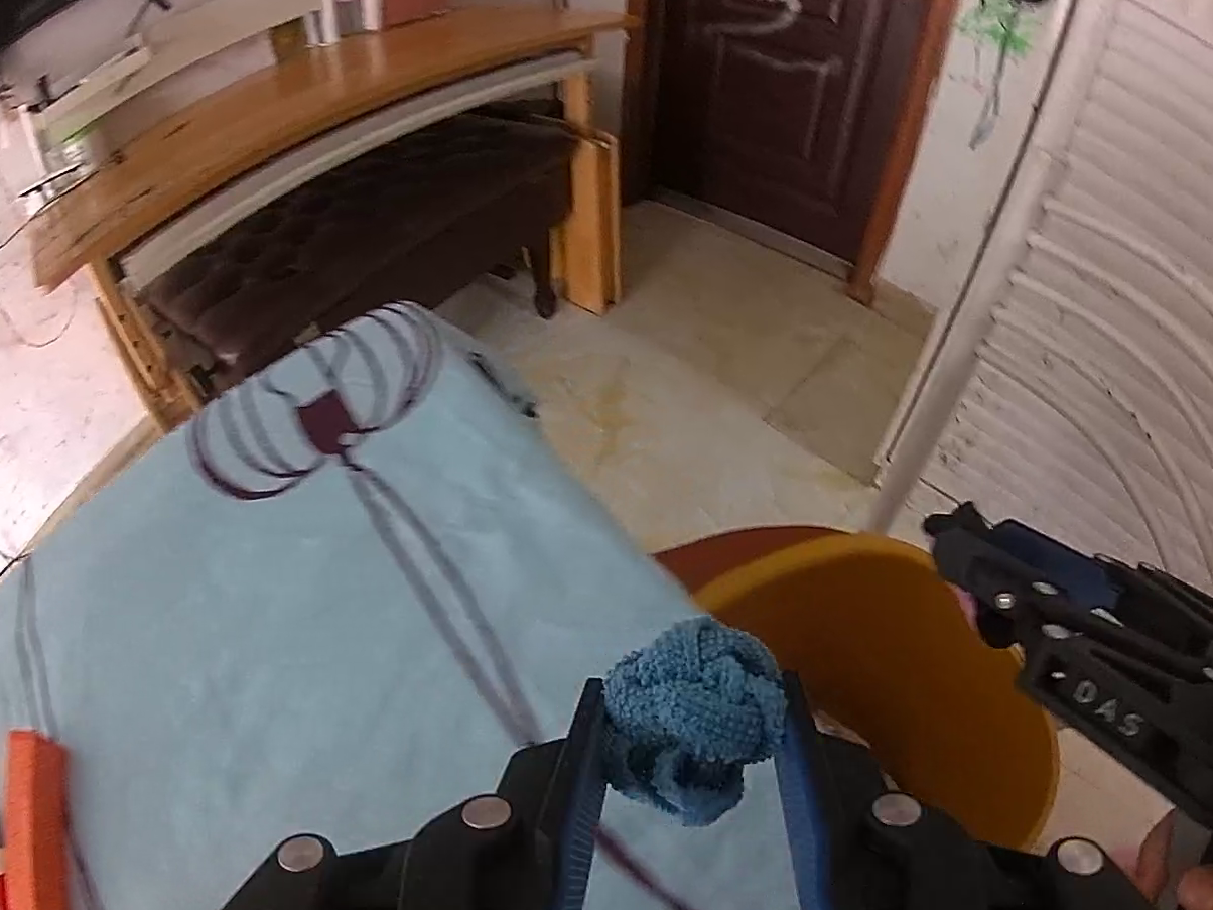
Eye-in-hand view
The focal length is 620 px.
1. the blue knitted cloth ball, width
Report lengths in millimetres. No need to be exact. Just the number.
38
2. Is it the blue knitted cloth ball or the light blue cloth that's closer to the camera?
blue knitted cloth ball
3. What's the length of the vector from the yellow bin @ column 889, row 633 to the light blue cloth @ column 283, row 614, in millimetres? No need to be exact. Just the number.
365
